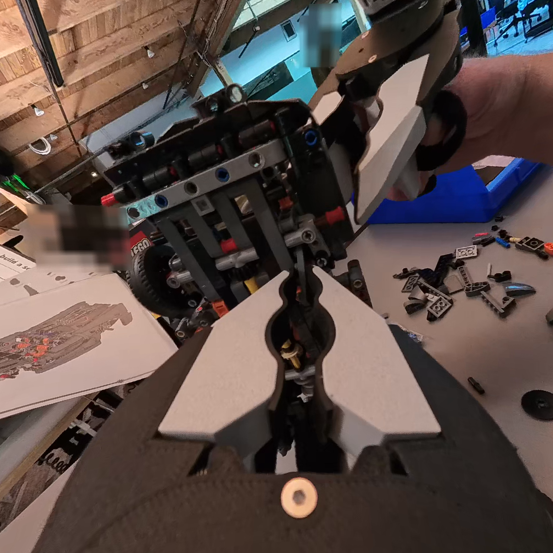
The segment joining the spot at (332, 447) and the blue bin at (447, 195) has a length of sixteen inches.
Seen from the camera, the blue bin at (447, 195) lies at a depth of sixteen inches.
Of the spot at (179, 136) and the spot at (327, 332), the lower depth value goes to the spot at (327, 332).
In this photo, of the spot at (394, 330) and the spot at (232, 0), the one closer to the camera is the spot at (394, 330).
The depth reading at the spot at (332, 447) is six inches.
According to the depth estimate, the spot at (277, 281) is five inches from the camera.
